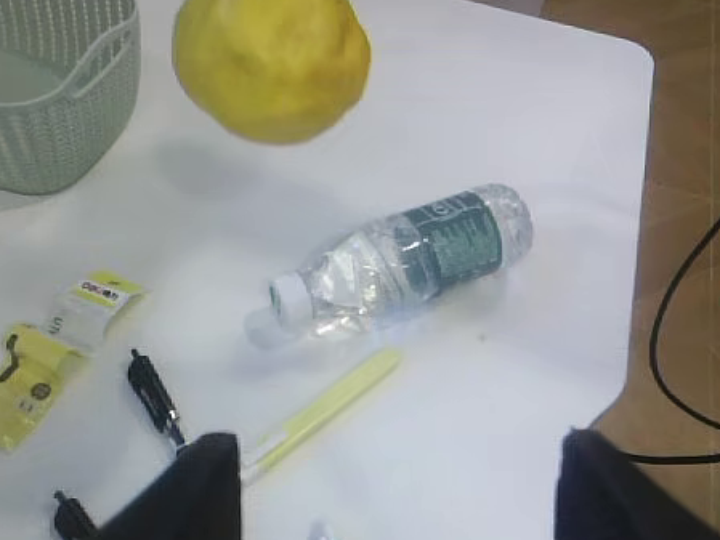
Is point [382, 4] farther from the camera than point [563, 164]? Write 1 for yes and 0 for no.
1
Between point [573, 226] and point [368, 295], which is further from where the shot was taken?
point [573, 226]
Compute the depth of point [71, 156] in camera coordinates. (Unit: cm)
approximately 54.3 centimetres
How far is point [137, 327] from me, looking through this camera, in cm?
approximately 49.9 centimetres
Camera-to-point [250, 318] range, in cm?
approximately 51.1 centimetres
